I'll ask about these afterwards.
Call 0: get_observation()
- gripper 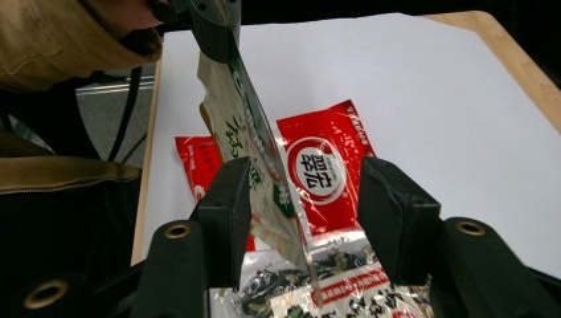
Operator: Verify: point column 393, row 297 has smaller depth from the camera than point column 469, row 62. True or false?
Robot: true
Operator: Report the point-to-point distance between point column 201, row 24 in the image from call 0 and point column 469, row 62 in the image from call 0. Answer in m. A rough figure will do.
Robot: 0.44 m
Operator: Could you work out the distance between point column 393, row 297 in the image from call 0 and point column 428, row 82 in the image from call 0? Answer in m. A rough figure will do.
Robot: 0.30 m
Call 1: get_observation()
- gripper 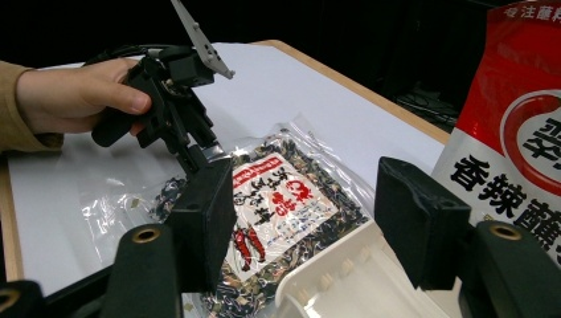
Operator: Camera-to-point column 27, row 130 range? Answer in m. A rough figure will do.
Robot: 0.29 m
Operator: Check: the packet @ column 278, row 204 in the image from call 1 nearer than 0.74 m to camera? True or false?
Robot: true
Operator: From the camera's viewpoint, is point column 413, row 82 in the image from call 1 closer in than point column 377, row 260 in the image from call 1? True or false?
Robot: false
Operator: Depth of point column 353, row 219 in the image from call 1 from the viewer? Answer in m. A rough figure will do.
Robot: 0.30 m
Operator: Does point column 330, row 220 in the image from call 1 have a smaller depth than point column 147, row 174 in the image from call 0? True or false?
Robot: true
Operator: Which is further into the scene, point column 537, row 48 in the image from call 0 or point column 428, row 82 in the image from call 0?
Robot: point column 537, row 48 in the image from call 0
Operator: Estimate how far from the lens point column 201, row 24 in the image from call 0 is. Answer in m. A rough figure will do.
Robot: 0.15 m
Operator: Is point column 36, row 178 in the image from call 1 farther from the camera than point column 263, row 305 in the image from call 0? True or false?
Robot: true
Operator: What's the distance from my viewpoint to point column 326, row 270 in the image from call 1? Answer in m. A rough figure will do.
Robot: 0.23 m
